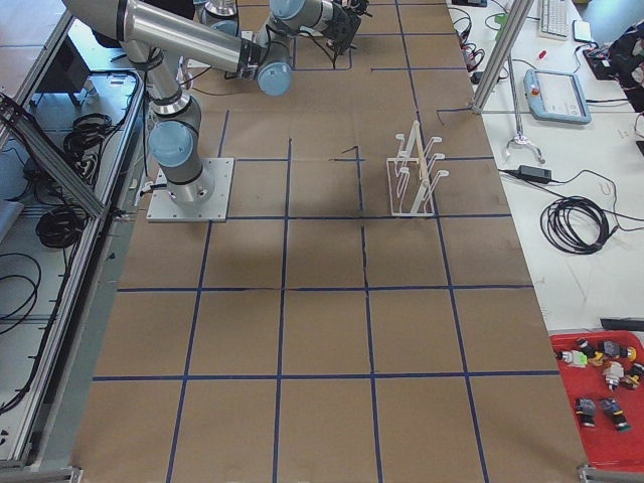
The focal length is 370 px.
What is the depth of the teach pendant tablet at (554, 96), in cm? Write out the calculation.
Edge pixels: (525, 93), (584, 99)
Actual span ≈ 23.1 cm
Apparent span = √((584 − 525)² + (99 − 93)²) = 59 px
Distance = focal length × actual span ÷ apparent span = 370 × 23.1 ÷ 59 = 144.9 cm
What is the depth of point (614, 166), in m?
1.365
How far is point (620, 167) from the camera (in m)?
1.363
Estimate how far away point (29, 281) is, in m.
1.781
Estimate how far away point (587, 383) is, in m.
0.991
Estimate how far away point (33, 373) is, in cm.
157.5
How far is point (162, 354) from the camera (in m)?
0.977
